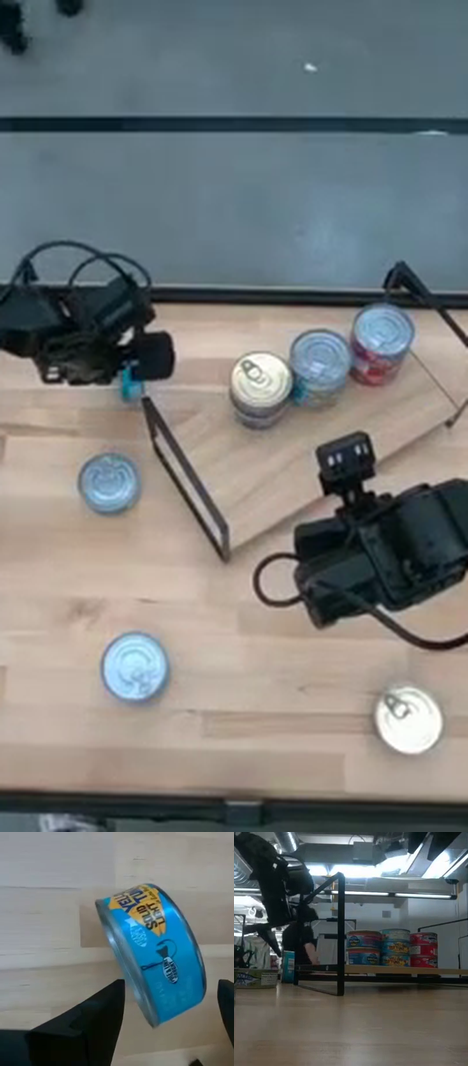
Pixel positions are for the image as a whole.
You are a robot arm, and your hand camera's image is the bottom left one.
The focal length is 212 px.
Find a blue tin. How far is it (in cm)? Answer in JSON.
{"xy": [153, 952], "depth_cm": 9.4}
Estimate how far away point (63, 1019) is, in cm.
6.2
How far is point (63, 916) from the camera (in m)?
0.165
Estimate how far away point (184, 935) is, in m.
0.097
